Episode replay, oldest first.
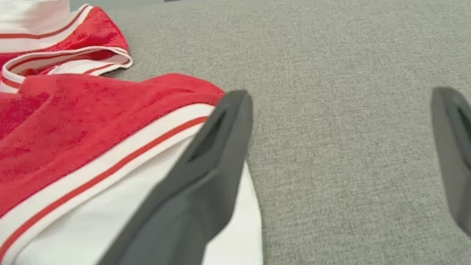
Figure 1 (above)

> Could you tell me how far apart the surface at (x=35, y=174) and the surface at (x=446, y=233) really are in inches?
7.6 inches
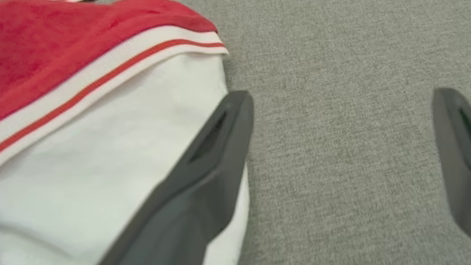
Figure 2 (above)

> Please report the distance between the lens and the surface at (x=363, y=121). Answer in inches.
7.8 inches
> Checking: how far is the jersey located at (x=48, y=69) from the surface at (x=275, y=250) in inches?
4.8 inches
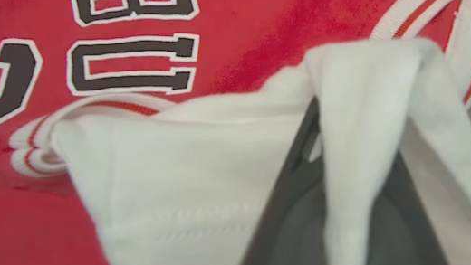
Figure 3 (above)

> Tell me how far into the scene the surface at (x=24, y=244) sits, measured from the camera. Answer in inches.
7.4 inches
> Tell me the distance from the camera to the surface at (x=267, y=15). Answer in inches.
7.0 inches
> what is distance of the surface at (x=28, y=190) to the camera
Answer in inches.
7.5 inches
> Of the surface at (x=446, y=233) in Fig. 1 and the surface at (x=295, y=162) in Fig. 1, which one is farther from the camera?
the surface at (x=295, y=162) in Fig. 1
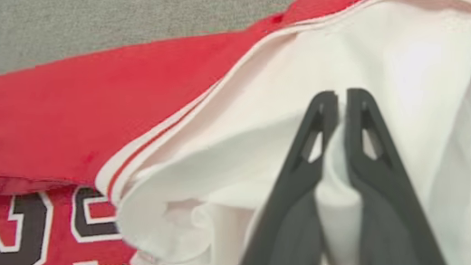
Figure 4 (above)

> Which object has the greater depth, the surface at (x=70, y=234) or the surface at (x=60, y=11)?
the surface at (x=60, y=11)
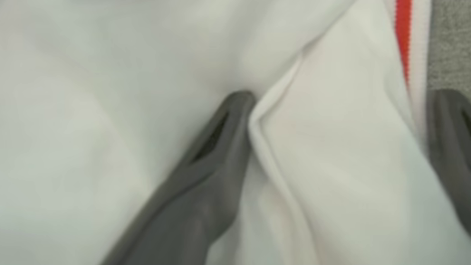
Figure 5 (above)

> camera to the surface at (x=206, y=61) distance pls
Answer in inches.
3.8 inches
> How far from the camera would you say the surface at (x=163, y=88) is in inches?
3.9 inches
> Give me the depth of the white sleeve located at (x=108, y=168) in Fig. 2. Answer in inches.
7.6 inches
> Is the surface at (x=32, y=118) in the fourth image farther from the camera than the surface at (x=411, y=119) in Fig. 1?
no
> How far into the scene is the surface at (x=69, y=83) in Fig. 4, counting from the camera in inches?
8.3 inches
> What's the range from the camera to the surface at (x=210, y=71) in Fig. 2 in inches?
8.2 inches
